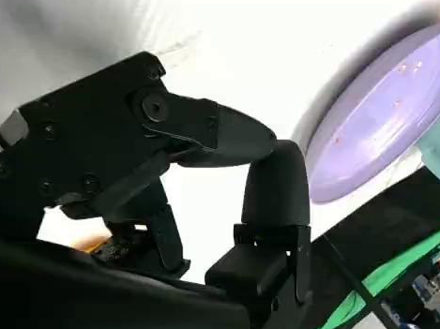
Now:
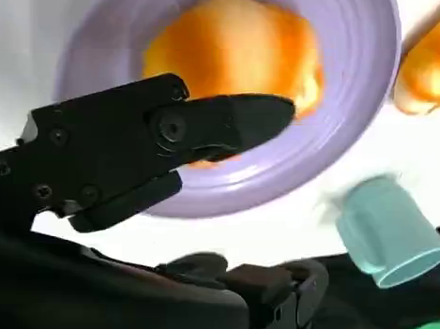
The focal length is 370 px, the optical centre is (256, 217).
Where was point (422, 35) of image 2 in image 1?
out of view
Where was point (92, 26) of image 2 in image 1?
[322, 115]
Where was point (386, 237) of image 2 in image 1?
out of view
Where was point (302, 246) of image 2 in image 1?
[386, 181]
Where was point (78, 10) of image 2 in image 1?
[318, 110]
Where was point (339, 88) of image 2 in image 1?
[433, 81]
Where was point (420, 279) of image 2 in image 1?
out of view
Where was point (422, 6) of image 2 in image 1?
out of view
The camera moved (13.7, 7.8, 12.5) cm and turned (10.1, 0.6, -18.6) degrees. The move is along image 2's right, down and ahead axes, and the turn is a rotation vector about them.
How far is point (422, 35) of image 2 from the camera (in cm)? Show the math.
Same point in image 1: out of view, so can't triangulate
Depth by eye ~ 24.5 cm
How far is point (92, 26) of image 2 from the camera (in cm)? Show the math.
Same point in image 1: (322, 115)
Lens distortion: small
With the camera's turn undone = (322, 115) rotated by (-10.1, -0.6, 18.6) degrees = (334, 206)
Shift in x = 334 - 92 = 242 px
Pixels from centre = 334 - 256 = 78 px
Depth = (focal length * move right - pixels from centre * move ahead) / shift = (370 * 13.7 - 78 * 12.5) / 242 = (5069 - 975) / 242 = 4094 / 242 = 16.9 cm
